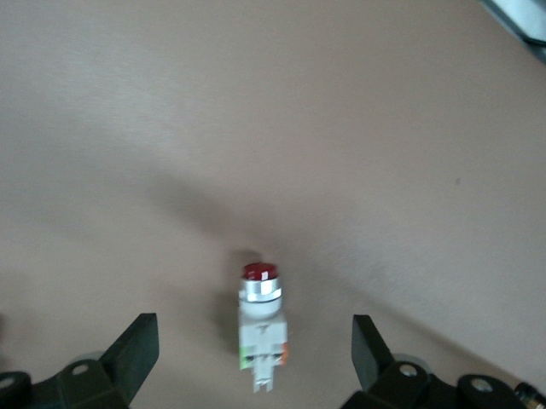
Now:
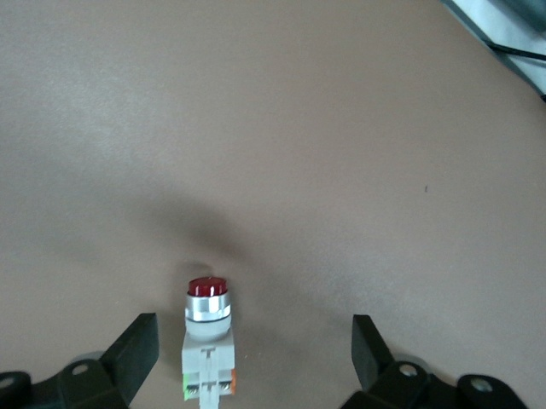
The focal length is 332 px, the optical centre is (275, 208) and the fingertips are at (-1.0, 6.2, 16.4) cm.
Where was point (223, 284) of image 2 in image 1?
[273, 269]
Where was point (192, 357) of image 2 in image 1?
[249, 332]
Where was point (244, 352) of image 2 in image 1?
[291, 328]
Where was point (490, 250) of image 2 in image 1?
[519, 238]
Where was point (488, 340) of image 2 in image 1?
[513, 322]
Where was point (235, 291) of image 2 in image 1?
[283, 275]
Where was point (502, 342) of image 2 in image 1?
[527, 324]
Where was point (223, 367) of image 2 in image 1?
[276, 341]
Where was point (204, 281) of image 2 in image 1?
[255, 266]
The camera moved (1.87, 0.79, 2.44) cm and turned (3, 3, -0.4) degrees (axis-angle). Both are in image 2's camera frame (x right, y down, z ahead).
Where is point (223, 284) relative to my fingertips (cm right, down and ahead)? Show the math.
In image 1: (273, 269)
Lens distortion: small
Corrected for the turn = (273, 269) rotated by (-3, -3, 0.4) degrees = (255, 287)
Parallax in x = 255 - 223 = 32 px
Pixels from centre = 255 - 275 = -20 px
Depth = (focal length * move right - pixels from centre * move ahead) / parallax = (332 * 1.87 - (-20) * 2.44) / 32 = (620.84 - (-48.8)) / 32 = 669.64 / 32 = 20.9 cm
Right of the camera = (x - centre x) * depth / focal length = (223 - 275) * 20.9 / 332 = -3.3 cm
Down from the camera = (y - centre y) * depth / focal length = (284 - 208) * 20.9 / 332 = 4.8 cm
From the fingertips = (right, down, depth) - fingertips = (-3.3, 4.8, 20.9) - (-1.0, 6.2, 16.4) = (-2.3, -1.4, 4.5) cm
Between the fingers? no
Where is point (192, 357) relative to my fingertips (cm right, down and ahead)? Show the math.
In image 1: (249, 332)
Lens distortion: small
Corrected for the turn = (249, 332) rotated by (-3, -3, 0.4) degrees = (230, 353)
Parallax in x = 230 - 192 = 38 px
Pixels from centre = 230 - 275 = -45 px
Depth = (focal length * move right - pixels from centre * move ahead) / parallax = (332 * 1.87 - (-45) * 2.44) / 38 = (620.84 - (-109.8)) / 38 = 730.64 / 38 = 19.2 cm
Right of the camera = (x - centre x) * depth / focal length = (192 - 275) * 19.2 / 332 = -4.8 cm
Down from the camera = (y - centre y) * depth / focal length = (357 - 208) * 19.2 / 332 = 8.6 cm
From the fingertips = (right, down, depth) - fingertips = (-4.8, 8.6, 19.2) - (-1.0, 6.2, 16.4) = (-3.8, 2.4, 2.8) cm
Between the fingers? no
